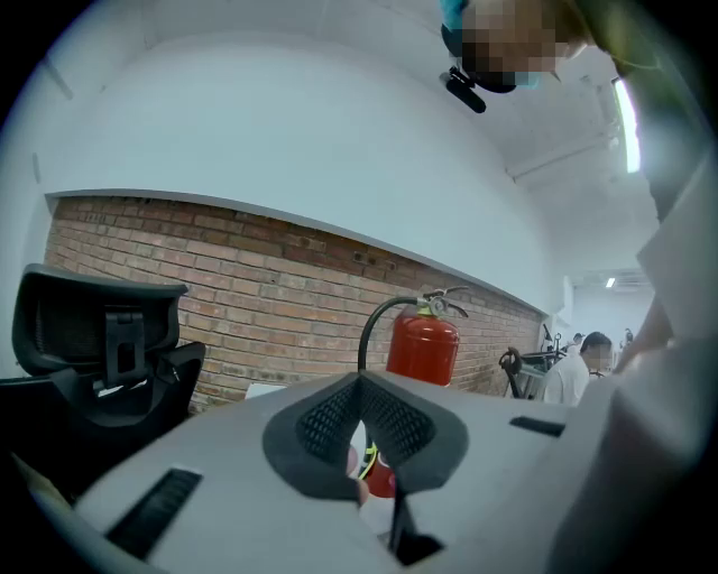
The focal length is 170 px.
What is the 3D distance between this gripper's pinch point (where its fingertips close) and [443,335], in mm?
207

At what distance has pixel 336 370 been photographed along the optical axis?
2.418 feet

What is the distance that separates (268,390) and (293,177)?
843 mm

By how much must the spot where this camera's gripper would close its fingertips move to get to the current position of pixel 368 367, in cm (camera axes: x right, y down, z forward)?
(4.7, 33.9, 68.5)

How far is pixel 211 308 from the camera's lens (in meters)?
0.558

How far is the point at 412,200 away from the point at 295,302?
71.6cm

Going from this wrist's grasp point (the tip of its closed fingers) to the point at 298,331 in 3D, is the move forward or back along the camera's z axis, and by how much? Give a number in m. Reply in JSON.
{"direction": "forward", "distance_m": 0.576}

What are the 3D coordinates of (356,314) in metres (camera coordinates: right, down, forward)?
(-0.006, 0.122, 0.781)

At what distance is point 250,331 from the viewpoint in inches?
24.19

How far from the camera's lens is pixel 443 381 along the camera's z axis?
25.4cm

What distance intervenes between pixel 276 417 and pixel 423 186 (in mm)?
1001

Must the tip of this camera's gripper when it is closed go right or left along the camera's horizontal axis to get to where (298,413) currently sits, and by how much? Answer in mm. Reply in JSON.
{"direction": "left", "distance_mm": 33}

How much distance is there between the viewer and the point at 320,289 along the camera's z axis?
724mm

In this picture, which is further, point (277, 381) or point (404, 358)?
point (277, 381)

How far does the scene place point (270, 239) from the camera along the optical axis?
652 mm

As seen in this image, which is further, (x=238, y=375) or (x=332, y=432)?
(x=238, y=375)

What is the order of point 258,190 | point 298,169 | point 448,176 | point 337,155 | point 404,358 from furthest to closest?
point 448,176 → point 337,155 → point 298,169 → point 258,190 → point 404,358

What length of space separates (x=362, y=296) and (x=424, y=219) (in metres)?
0.488

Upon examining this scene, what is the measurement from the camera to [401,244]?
710mm

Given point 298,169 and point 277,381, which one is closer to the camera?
point 298,169

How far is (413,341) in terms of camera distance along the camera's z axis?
27.3cm

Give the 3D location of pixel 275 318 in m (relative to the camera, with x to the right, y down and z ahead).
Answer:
(-0.339, 0.127, 0.653)

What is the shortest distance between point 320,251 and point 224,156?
0.559m

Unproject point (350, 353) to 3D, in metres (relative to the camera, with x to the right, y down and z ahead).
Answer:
(-0.032, 0.308, 0.765)

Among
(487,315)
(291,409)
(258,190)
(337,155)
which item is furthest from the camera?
(487,315)

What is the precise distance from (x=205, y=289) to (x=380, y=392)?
78.4cm

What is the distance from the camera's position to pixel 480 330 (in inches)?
45.12
